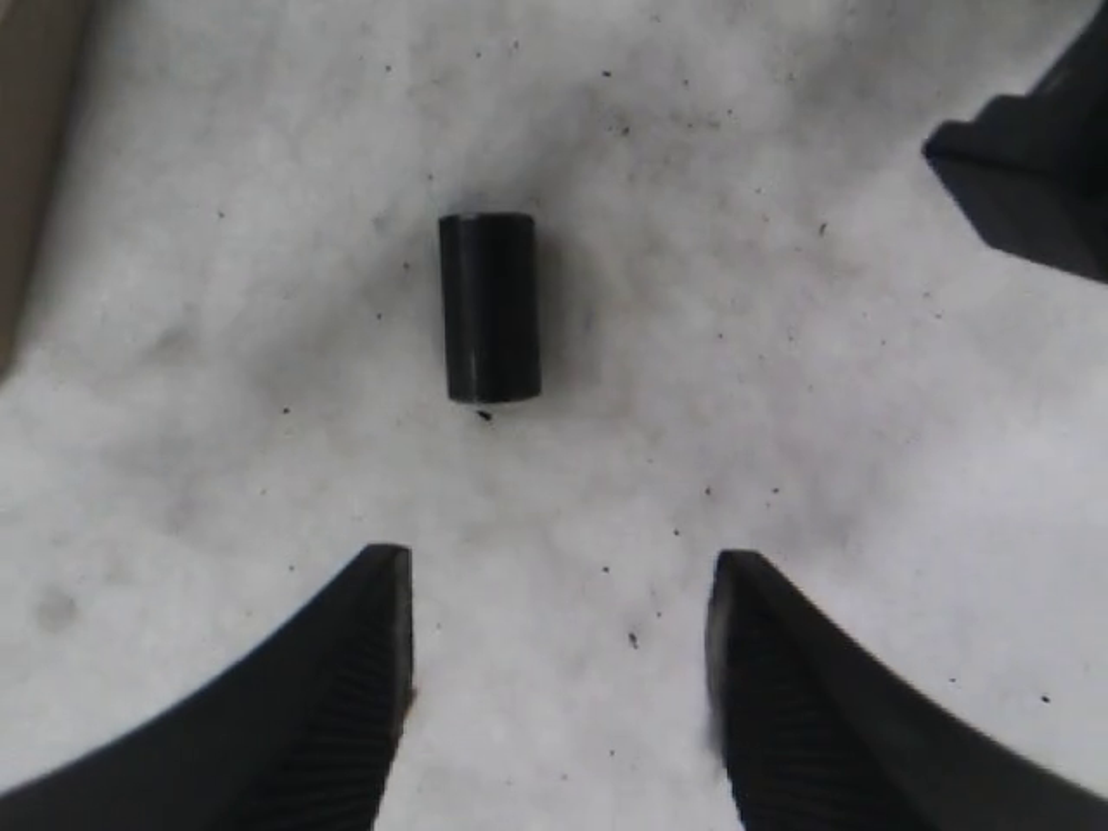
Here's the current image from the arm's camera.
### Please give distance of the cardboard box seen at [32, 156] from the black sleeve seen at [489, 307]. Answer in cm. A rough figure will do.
8cm

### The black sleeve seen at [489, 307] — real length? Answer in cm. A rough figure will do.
3cm

